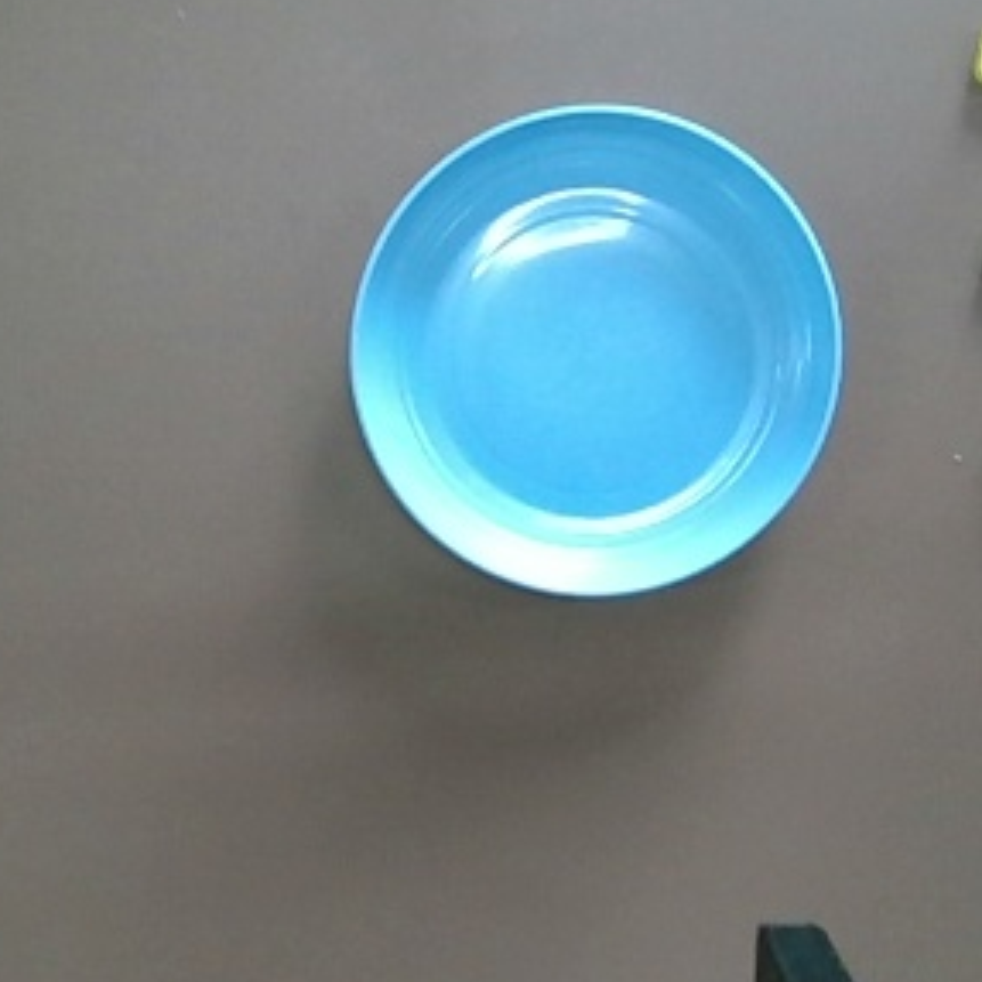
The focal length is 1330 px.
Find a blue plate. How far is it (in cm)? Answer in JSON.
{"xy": [597, 337], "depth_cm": 55.0}
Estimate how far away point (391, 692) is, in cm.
57.2
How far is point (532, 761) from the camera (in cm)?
57.6
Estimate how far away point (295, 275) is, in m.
0.55
